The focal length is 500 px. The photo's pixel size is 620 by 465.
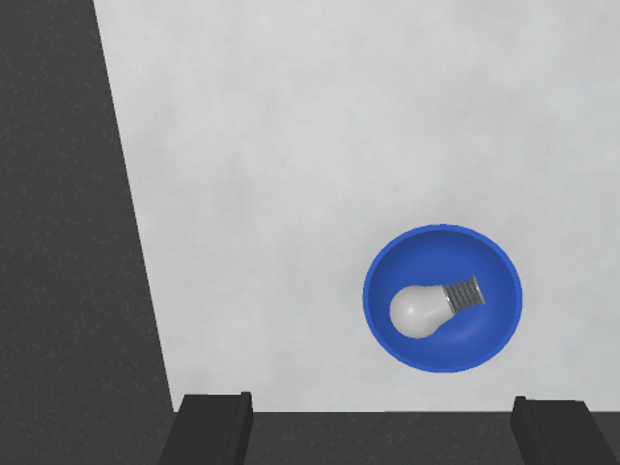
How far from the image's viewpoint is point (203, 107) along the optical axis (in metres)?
0.286

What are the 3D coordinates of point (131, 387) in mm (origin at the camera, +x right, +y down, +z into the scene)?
(-118, 104, 336)

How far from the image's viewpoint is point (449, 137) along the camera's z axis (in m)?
0.259

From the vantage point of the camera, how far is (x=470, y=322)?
27.1 cm

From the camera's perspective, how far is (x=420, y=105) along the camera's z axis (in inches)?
10.21

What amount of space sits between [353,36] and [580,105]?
0.119 metres

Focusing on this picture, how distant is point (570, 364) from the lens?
268 mm

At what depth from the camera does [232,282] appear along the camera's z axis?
11.96 inches

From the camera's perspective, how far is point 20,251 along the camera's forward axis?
1.094 feet

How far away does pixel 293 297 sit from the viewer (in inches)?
11.69

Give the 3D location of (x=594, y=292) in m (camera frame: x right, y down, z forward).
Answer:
(0.152, 0.032, 0.257)

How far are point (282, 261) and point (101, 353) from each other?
0.144 metres

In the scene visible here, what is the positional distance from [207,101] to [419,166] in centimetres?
12.3

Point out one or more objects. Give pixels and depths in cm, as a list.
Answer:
- bulb (432,306): 24.8 cm
- bowl (444,265): 26.9 cm
